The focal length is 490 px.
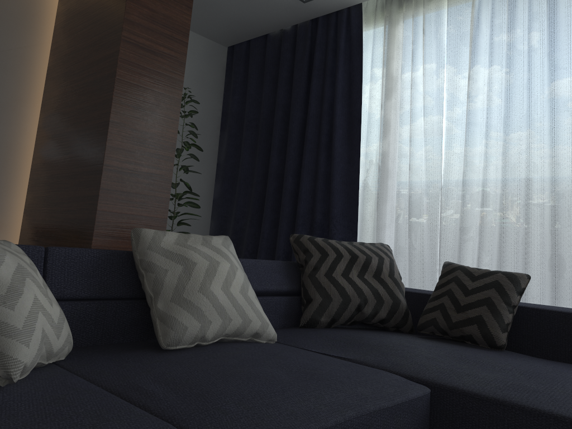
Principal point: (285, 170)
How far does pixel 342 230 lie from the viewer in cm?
357

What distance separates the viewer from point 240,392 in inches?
46.3

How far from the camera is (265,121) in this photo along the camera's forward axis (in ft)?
14.0

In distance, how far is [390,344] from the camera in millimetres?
1863

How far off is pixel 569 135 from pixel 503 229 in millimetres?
638

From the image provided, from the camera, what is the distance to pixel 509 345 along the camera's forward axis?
7.05ft

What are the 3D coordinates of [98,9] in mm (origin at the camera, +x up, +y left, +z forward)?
(1018, 1183, 3115)

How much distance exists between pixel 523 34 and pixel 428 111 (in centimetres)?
73

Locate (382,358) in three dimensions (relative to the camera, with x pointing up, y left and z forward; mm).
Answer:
(-649, -333, 1705)

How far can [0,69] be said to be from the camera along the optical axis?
343cm

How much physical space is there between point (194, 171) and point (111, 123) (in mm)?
1049

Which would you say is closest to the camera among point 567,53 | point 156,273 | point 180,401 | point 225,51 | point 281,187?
point 180,401

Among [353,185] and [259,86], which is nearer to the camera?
[353,185]

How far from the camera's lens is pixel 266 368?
1403 millimetres

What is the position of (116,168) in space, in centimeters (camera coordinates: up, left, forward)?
(1, 95, 277)

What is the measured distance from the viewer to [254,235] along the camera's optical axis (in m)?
4.15

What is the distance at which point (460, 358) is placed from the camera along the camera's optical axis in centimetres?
172

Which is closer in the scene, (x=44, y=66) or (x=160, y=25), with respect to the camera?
(x=160, y=25)

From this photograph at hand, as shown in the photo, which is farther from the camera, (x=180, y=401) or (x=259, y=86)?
(x=259, y=86)

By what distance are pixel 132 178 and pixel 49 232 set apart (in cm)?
68

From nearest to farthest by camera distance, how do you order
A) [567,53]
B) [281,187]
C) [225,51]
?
[567,53], [281,187], [225,51]

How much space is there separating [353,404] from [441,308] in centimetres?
111

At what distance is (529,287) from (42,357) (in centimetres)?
246
